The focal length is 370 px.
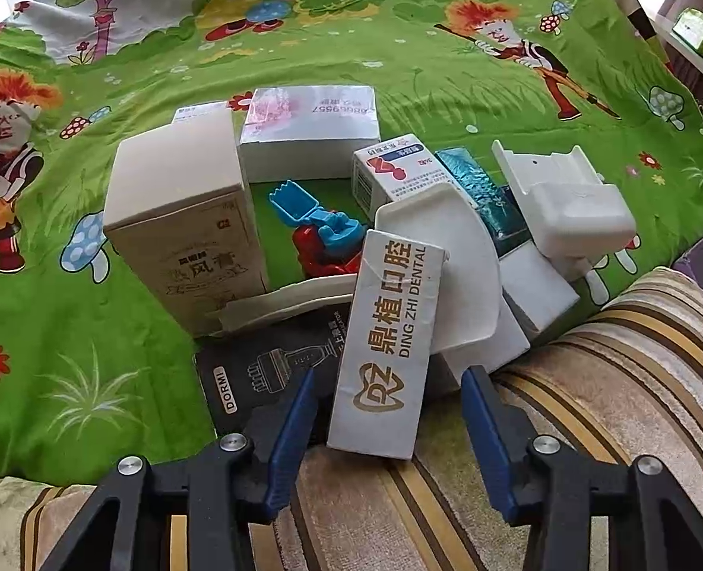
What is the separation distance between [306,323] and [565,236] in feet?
0.405

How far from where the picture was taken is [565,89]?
32.1 centimetres

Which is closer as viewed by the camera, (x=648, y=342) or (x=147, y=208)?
(x=147, y=208)

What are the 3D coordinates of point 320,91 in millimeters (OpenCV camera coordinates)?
(-24, -135, 230)

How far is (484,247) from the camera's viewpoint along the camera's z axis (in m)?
0.134

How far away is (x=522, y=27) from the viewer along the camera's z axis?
0.369 m

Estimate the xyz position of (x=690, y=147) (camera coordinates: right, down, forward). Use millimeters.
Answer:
(427, -177, 289)

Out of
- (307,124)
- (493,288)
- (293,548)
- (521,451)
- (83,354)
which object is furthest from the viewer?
(307,124)

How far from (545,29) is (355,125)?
1.256 ft

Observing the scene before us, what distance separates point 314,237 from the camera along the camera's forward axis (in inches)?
6.70

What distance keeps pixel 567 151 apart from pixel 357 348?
27.3 centimetres

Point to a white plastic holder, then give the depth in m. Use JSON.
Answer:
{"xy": [567, 205], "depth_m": 0.151}

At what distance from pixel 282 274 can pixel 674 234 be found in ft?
1.060

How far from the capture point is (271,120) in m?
0.216

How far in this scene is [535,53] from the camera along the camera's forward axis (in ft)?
1.164

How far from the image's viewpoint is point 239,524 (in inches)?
2.35

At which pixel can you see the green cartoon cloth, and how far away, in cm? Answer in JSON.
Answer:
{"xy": [395, 63], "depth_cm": 31.4}

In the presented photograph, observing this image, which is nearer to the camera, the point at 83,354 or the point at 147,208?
the point at 147,208

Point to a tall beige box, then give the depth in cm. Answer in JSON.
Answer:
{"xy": [181, 223], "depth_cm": 10.9}

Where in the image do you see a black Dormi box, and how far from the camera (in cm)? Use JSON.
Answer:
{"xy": [270, 371], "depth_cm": 14.0}

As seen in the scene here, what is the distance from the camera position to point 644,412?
10.7 cm
